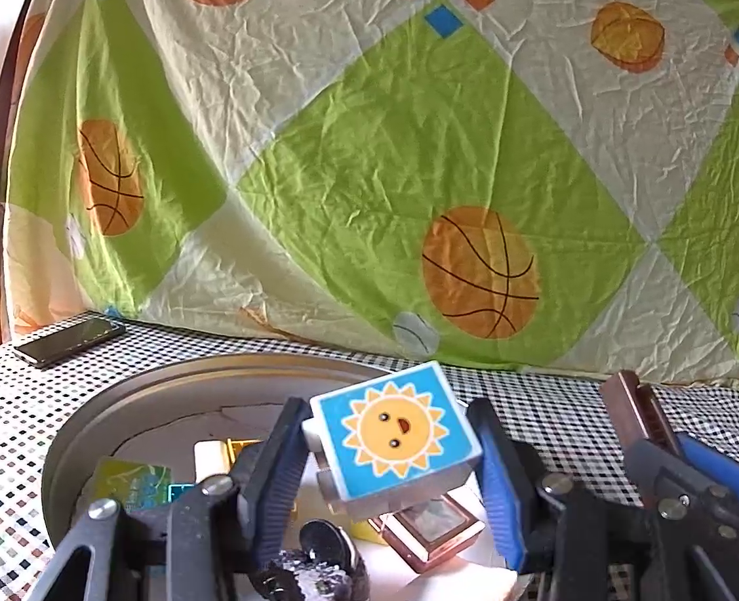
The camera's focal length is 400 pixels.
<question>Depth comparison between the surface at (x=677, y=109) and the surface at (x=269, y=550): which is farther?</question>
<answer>the surface at (x=677, y=109)</answer>
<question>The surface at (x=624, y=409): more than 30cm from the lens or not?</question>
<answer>no</answer>
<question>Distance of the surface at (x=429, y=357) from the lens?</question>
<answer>52.5cm</answer>
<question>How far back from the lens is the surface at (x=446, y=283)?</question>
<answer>47.1cm</answer>
